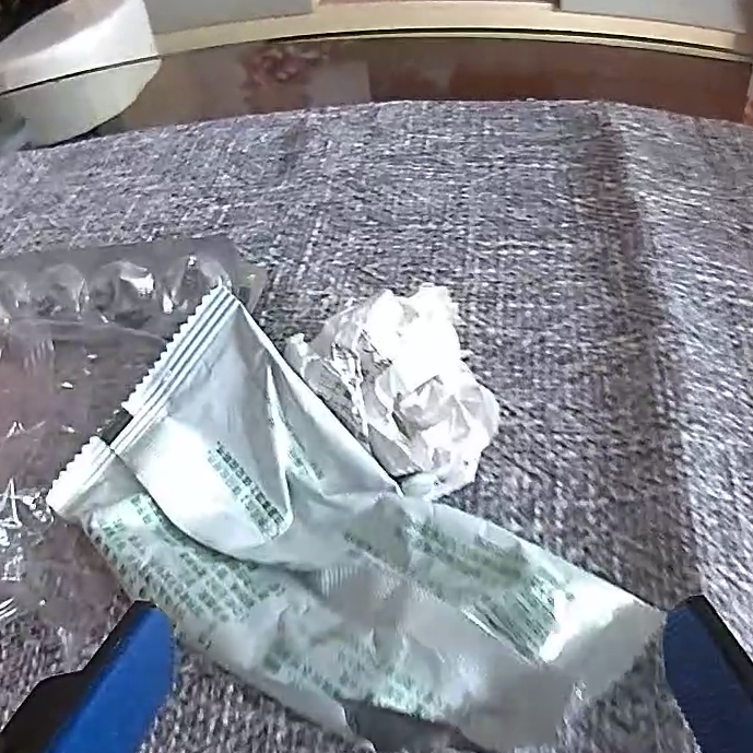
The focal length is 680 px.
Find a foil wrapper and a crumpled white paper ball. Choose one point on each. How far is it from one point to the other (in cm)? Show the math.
Foil wrapper: at (328, 565), depth ≈ 13.6 cm
Crumpled white paper ball: at (415, 379), depth ≈ 14.8 cm
Gap across the image ≈ 4.3 cm
Depth gap = 14.8 - 13.6 = 1.2 cm
Total distance = sqrt(gap across the image^2 + depth gap^2) = sqrt(4.3^2 + 1.2^2) = 4.5 cm
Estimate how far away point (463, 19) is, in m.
1.190
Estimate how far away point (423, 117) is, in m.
0.272
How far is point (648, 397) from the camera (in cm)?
17.2
